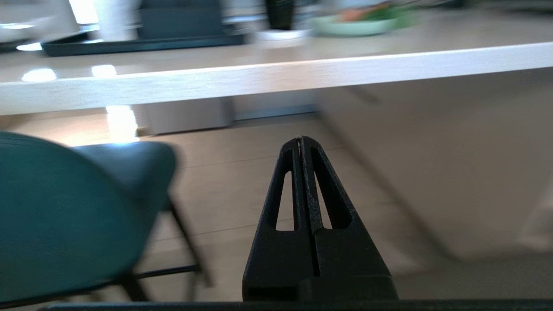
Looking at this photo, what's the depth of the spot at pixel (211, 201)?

Around 150.4 centimetres.

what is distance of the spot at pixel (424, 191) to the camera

Around 114.6 centimetres.

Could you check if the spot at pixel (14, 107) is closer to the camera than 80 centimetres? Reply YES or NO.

YES.

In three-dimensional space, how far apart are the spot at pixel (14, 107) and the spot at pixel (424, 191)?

Around 125.3 centimetres.

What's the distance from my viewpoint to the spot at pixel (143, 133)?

Around 223.7 centimetres.

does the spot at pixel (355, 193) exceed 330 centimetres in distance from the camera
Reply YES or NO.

NO.

